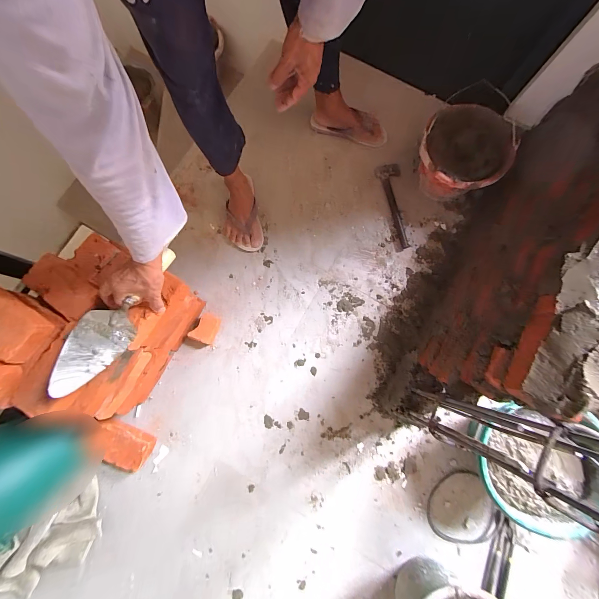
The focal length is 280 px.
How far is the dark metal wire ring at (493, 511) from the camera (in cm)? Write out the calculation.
Edge pixels: (463, 468), (463, 544)
Physical size ≈ 19.7 cm
Size in the image = 544 - 468 = 76 px
Distance from the camera = focal length × physical size / size in the image = 280 × 19.7 / 76 = 72.6 cm
